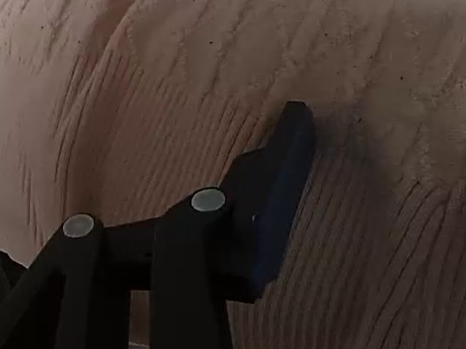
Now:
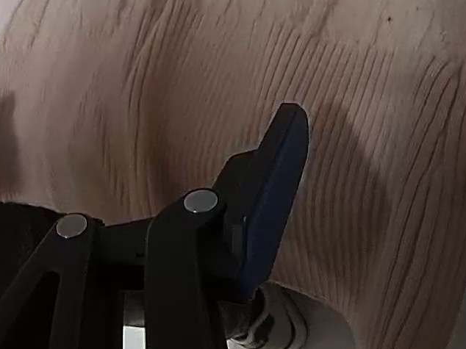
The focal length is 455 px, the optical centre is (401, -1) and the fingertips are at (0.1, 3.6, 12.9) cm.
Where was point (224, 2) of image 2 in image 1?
[169, 61]
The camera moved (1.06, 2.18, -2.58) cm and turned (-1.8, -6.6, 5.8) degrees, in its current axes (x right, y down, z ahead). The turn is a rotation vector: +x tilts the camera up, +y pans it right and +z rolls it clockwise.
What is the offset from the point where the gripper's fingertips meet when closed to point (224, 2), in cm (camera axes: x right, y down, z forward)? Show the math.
Same point in image 1: (169, 61)
Lens distortion: too large to triangulate
Depth by eye ≈ 16.9 cm
Right of the camera ≈ -6.9 cm
Down from the camera ≈ 0.1 cm
Offset = (right, down, depth) - fingertips = (-6.9, 0.1, 16.9) - (0.1, 3.6, 12.9) = (-7.0, -3.5, 4.0) cm
Between the fingers? no
